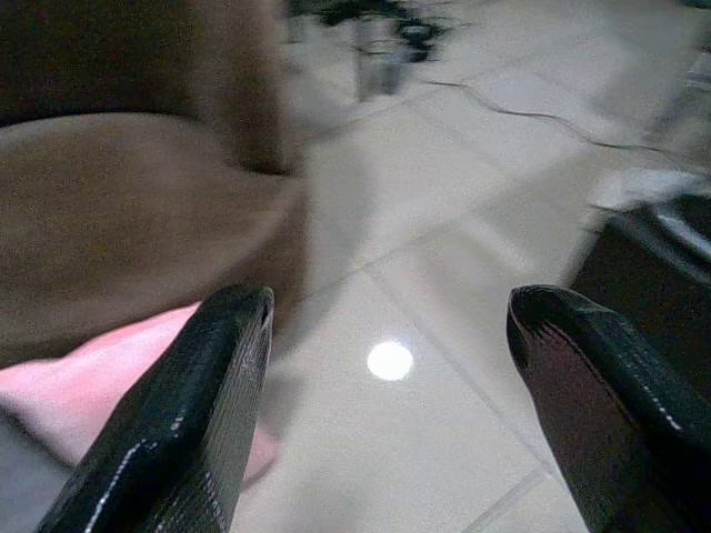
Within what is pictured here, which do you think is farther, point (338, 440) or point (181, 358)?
point (338, 440)

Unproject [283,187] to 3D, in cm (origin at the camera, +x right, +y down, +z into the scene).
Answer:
(-12.3, -13.6, 81.0)

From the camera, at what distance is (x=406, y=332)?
958 millimetres

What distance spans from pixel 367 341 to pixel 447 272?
265mm

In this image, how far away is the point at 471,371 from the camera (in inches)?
35.36

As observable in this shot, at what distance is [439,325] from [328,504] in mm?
411

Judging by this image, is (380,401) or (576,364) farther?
(380,401)

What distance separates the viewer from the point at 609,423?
6.5 centimetres

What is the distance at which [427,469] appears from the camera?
78.7cm

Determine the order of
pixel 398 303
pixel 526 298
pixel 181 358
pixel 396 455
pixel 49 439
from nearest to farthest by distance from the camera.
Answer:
pixel 181 358 < pixel 526 298 < pixel 49 439 < pixel 396 455 < pixel 398 303

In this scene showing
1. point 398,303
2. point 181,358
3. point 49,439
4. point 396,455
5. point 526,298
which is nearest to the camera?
point 181,358

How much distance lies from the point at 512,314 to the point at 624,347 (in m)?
0.032

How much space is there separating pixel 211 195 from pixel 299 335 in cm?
35.6

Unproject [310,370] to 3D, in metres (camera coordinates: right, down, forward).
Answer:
(-0.085, 0.217, 0.909)

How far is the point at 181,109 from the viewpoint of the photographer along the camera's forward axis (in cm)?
87.5

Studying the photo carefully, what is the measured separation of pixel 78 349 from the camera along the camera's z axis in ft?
1.978

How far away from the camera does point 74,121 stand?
0.875 m

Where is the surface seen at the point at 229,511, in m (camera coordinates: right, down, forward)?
(-0.020, 0.041, 0.074)

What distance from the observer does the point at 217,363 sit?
0.214 feet

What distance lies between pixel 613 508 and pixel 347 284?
3.220ft

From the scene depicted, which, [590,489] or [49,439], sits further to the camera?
[49,439]

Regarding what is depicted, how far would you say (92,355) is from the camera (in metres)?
0.560

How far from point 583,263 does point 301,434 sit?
607 millimetres
